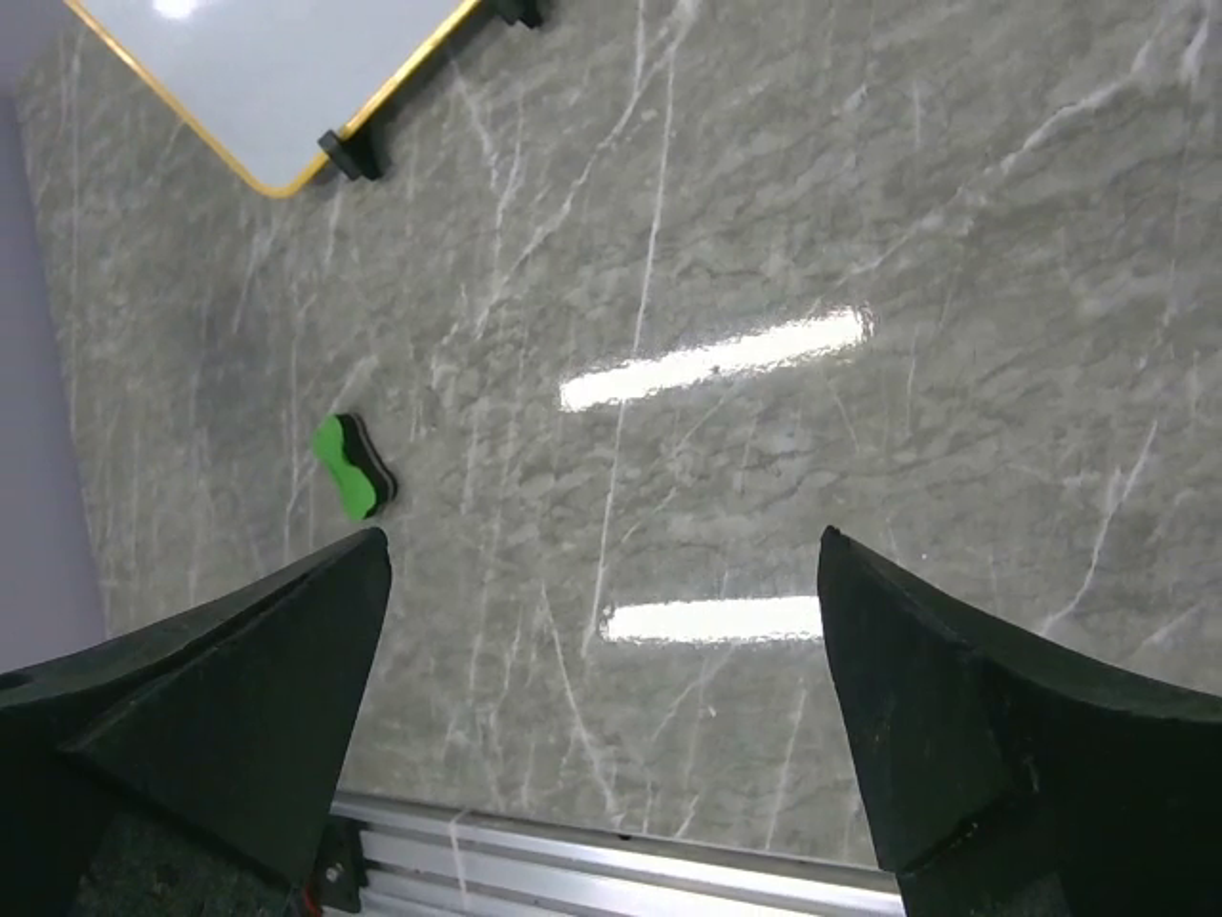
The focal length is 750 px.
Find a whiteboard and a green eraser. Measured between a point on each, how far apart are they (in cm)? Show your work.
Whiteboard: pixel (264, 75), depth ≈ 45.2 cm
Green eraser: pixel (367, 486), depth ≈ 49.5 cm
Offset across the image ≈ 25.6 cm
Depth offset = 49.5 - 45.2 = 4.3 cm
Total distance = sqrt(offset across the image^2 + depth offset^2) = sqrt(25.6^2 + 4.3^2) = 26.0 cm
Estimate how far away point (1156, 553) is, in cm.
28.8
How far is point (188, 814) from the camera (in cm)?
8.3
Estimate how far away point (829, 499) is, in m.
0.354
